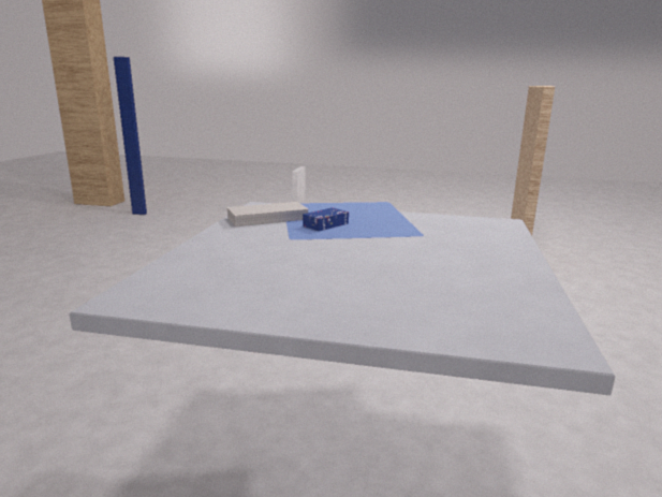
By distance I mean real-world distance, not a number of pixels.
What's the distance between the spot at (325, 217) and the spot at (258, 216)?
16cm.
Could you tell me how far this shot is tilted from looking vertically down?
71°.
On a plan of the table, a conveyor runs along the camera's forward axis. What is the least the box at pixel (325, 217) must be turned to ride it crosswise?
44°.
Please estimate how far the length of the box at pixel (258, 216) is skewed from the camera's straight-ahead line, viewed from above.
66°.
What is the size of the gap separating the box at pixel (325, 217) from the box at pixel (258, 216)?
3cm.
